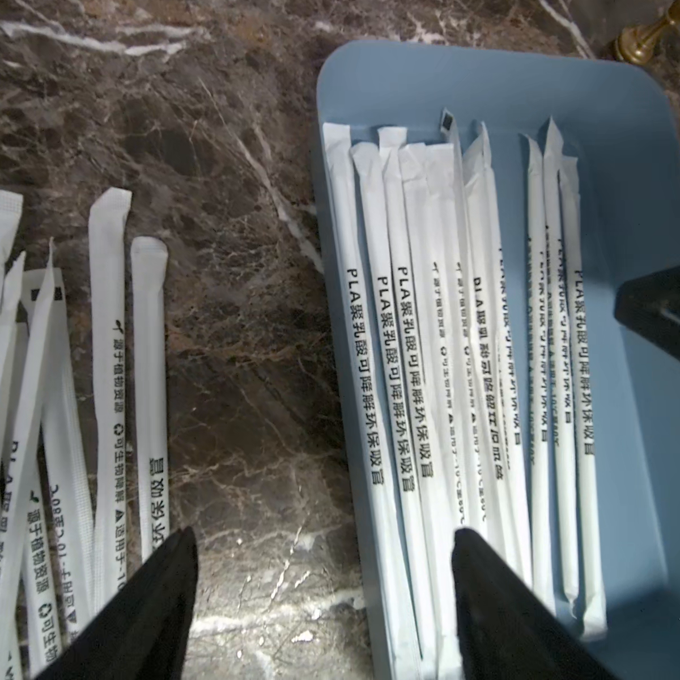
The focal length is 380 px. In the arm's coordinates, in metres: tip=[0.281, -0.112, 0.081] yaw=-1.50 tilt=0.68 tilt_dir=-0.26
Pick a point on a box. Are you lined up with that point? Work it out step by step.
Box: pixel (664, 412)
Where the gripper would land if lowered straight down: (274, 485)
Offset right in the picture ~ 0.196 m
Offset up in the picture ~ 0.027 m
Picture right, in the arm's axes = (cos(yaw), sin(yaw)) = (cos(-1.50), sin(-1.50)) = (0.071, -0.997)
Picture up, in the arm's axes = (-sin(yaw), cos(yaw)) = (0.997, 0.071)
Move = offset right * picture right + offset up * picture up = 0.196 * (0.071, -0.997) + 0.027 * (0.997, 0.071) = (0.041, -0.193) m
Goal = tip + move = (0.281, -0.112) + (0.041, -0.193) = (0.322, -0.305) m
Length of the move = sqrt(0.041**2 + (-0.193)**2) = 0.197 m
Lined up (within 0.02 m)? 0.197 >= 0.02, so no
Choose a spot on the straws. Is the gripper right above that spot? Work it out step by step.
Straws: pixel (404, 354)
Where the gripper would land if lowered straight down: (274, 485)
Offset right in the picture ~ 0.057 m
Offset up in the picture ~ 0.052 m
Picture right, in the arm's axes = (cos(yaw), sin(yaw)) = (cos(-1.50), sin(-1.50)) = (0.071, -0.997)
Picture up, in the arm's axes = (-sin(yaw), cos(yaw)) = (0.997, 0.071)
Move = offset right * picture right + offset up * picture up = 0.057 * (0.071, -0.997) + 0.052 * (0.997, 0.071) = (0.056, -0.053) m
Goal = tip + move = (0.281, -0.112) + (0.056, -0.053) = (0.337, -0.165) m
Length of the move = sqrt(0.056**2 + (-0.053)**2) = 0.077 m
Lined up (within 0.02 m)? 0.077 >= 0.02, so no
